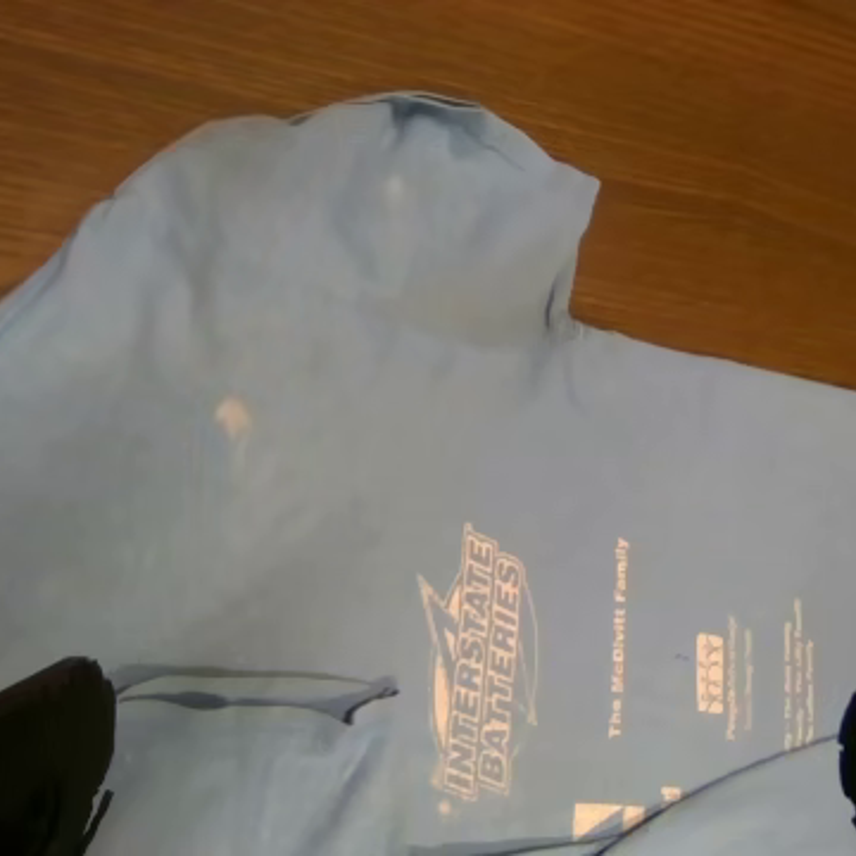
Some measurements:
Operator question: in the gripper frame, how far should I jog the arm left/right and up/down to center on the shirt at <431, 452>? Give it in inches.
0.9 inches left, 3.8 inches down
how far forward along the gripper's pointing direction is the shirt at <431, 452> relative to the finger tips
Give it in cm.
~25.1 centimetres
